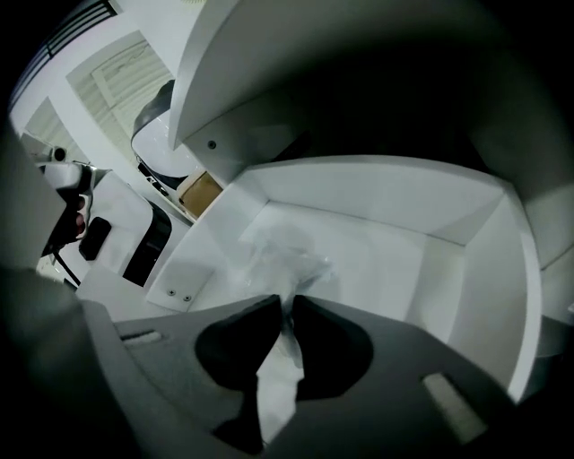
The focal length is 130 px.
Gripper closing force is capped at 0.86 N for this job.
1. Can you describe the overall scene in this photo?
A gripper with dark fingertips reaches over an open white compartment that has some clear, crumpled plastic-like material in it. To the left is a white surface with several objects on it, including a small brown box and some dark items. The view is curved, as if through a wide-angle lens, and its edges fade to black.
2. What's the distance to pixel [254, 271] from the camera position in centimetres?
It's 19.8 centimetres away.
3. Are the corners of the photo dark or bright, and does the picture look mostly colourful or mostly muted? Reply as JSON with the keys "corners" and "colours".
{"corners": "dark", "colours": "muted"}
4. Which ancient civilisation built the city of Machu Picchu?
Machu Picchu was built by the Inca civilisation.
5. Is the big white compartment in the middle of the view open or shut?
Open
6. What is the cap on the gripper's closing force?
0.86 N
